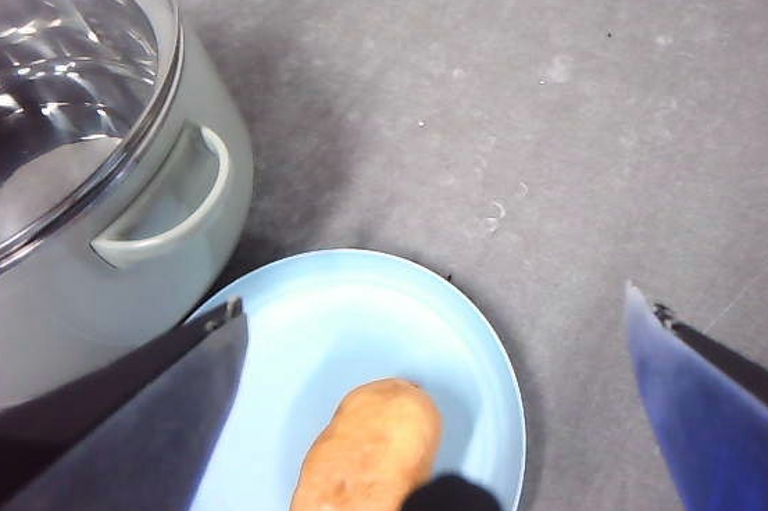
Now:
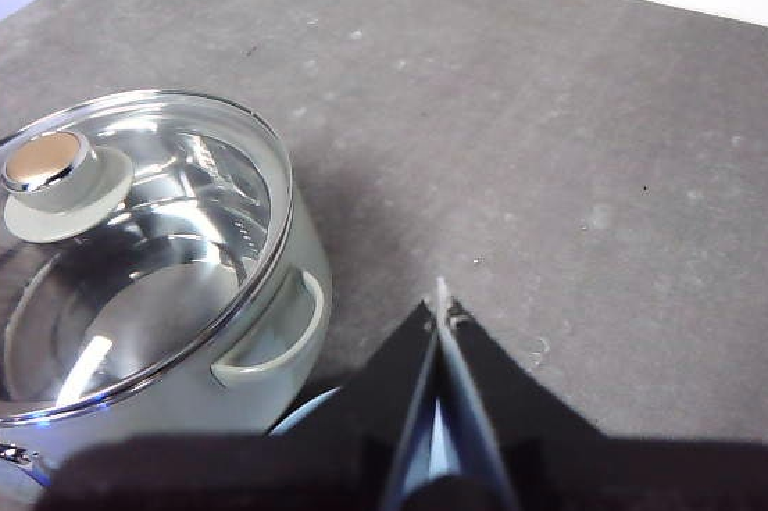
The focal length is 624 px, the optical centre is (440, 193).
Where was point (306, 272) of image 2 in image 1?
[205, 128]
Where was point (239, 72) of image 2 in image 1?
out of view
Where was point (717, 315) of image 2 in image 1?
[687, 168]
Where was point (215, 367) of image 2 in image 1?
[97, 242]
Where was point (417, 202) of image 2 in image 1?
[351, 60]
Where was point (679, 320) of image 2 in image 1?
[647, 175]
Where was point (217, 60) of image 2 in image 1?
out of view
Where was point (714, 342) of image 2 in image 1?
[684, 196]
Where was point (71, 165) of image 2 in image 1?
out of view
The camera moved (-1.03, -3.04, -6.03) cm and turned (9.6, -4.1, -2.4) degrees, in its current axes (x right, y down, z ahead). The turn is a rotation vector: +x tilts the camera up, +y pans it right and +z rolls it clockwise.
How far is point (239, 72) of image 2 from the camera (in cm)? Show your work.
In image 1: out of view, so can't triangulate
Depth by eye ≈ 68.8 cm
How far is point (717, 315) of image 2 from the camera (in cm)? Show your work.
In image 1: (687, 168)
Lens distortion: small
Corrected for the turn = (687, 168) rotated by (-9.6, 4.1, 2.4) degrees = (741, 286)
Shift in y = 286 − 315 = -29 px
Pixels from centre = 286 − 193 = 93 px
Depth = (focal length × move down − pixels from centre × move ahead) ÷ shift = (624 × (-3.04) − 93 × (-6.03)) ÷ (-29) = (-1896.96 − (-560.79)) ÷ (-29) = -1336.17 ÷ (-29) = 46.1 cm
